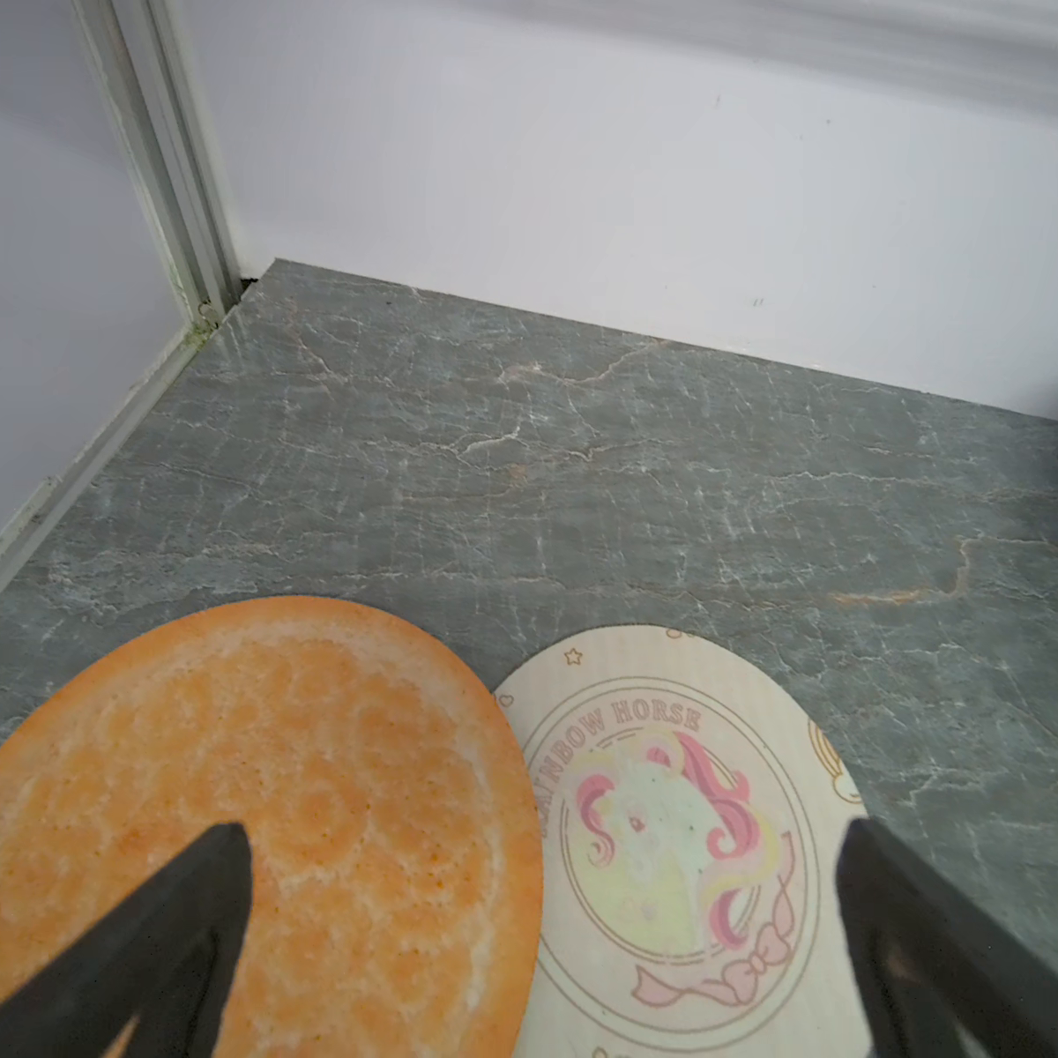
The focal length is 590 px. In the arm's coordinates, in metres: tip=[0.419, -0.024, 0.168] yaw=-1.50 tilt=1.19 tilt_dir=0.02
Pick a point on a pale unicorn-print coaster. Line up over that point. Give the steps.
Pale unicorn-print coaster: pixel (694, 787)
Spot straight below the gripper: (477, 973)
Gap right in the image ~ 0.089 m
Gap up in the image ~ 0.062 m
Image right, in the arm's axes = (cos(yaw), sin(yaw)) = (cos(-1.50), sin(-1.50)) = (0.071, -0.997)
Image up, in the arm's axes = (-sin(yaw), cos(yaw)) = (0.997, 0.071)
Move = gap right * image right + gap up * image up = 0.089 * (0.071, -0.997) + 0.062 * (0.997, 0.071) = (0.068, -0.084) m
Target = tip + move = (0.419, -0.024) + (0.068, -0.084) = (0.487, -0.108) m
Length of the move = sqrt(0.068**2 + (-0.084)**2) = 0.108 m
Already lined up (within 0.02 m)? 0.108 >= 0.02, so no
